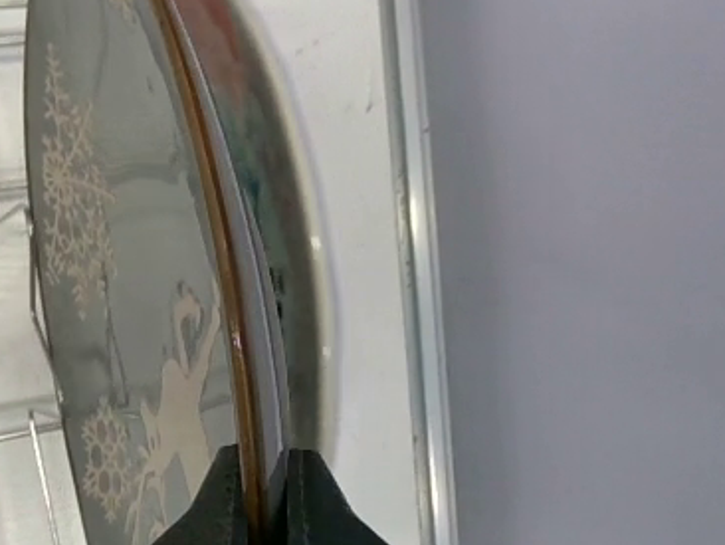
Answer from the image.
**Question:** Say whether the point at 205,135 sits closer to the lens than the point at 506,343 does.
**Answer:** yep

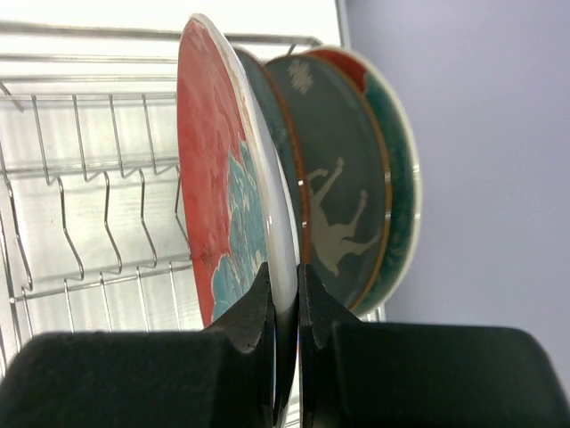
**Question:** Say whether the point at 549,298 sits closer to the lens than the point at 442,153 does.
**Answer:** yep

